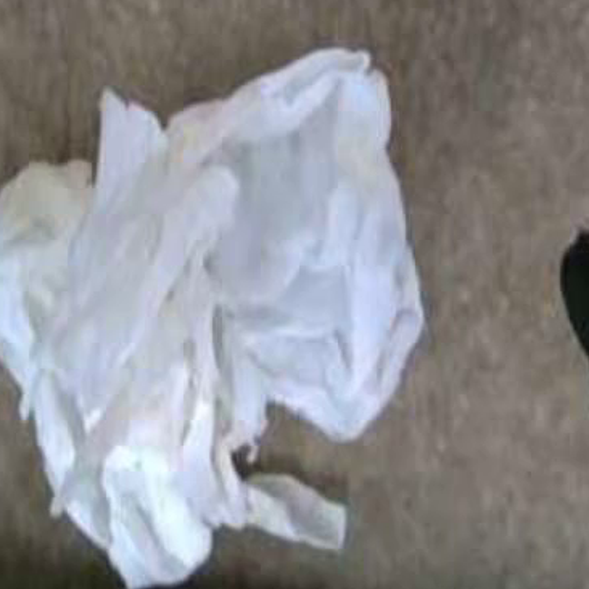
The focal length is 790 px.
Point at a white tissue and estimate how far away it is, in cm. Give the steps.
Location: (229, 275)
Endpoints: (3, 364), (417, 284)
Span in pixels = √((417 − 3)² + (364 − 284)²) = 422 px
Real span ≈ 7.9 cm
Distance from the camera = focal length × real span ÷ span in pixels = 790 × 7.9 ÷ 422 = 14.8 cm
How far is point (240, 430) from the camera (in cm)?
15.9
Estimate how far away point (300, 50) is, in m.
0.13
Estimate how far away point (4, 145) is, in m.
0.15
